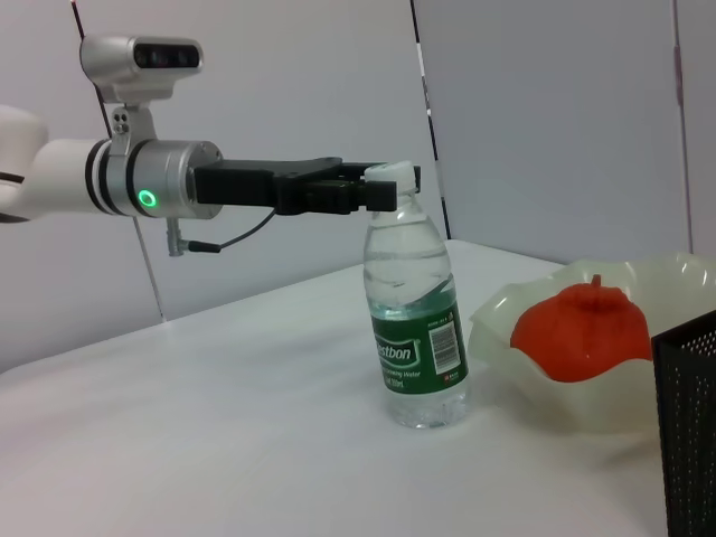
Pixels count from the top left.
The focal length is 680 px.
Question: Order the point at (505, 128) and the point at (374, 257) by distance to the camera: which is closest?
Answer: The point at (374, 257).

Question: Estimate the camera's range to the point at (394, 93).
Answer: 895 mm.

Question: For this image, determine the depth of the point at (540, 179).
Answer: 761 mm.

